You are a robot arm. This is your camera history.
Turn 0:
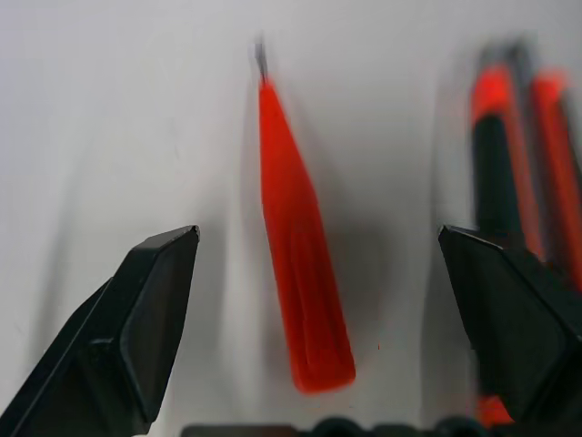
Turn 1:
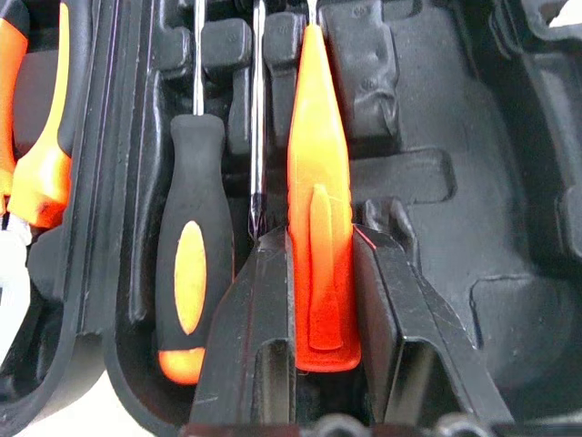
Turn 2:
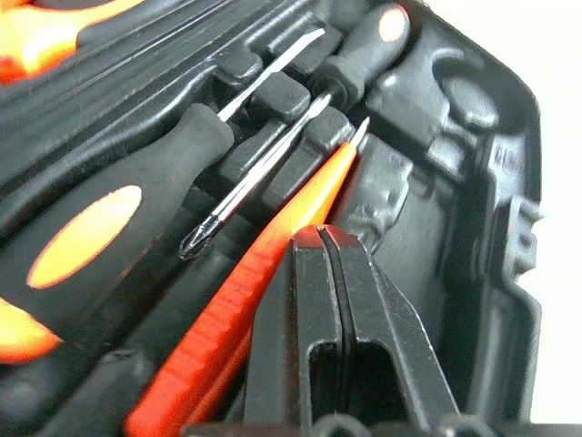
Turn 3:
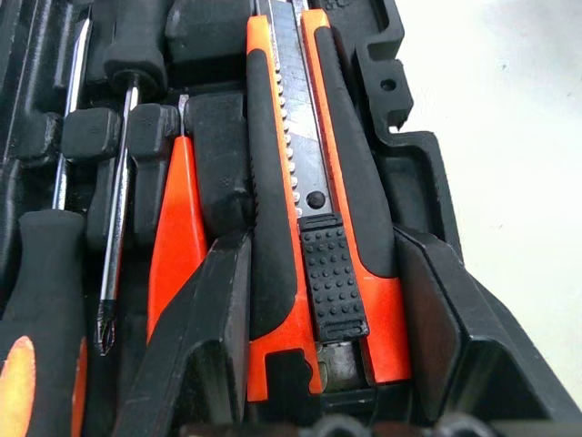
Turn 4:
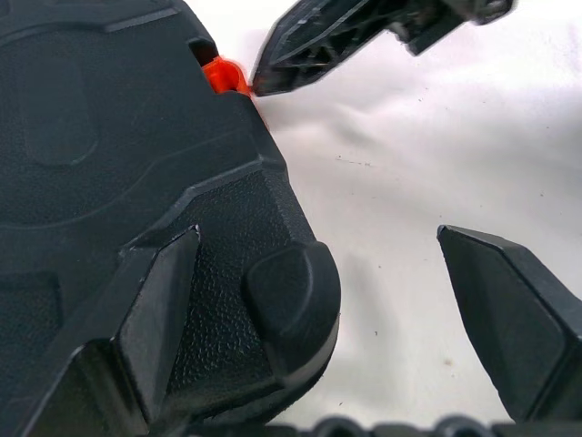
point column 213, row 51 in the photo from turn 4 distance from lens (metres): 0.160
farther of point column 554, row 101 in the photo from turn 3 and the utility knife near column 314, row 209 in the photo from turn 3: point column 554, row 101 in the photo from turn 3
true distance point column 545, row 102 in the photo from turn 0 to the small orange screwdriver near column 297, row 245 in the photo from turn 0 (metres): 0.088
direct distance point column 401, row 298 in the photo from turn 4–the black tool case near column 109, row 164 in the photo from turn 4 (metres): 0.121
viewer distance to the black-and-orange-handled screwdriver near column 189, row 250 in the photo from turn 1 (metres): 0.101
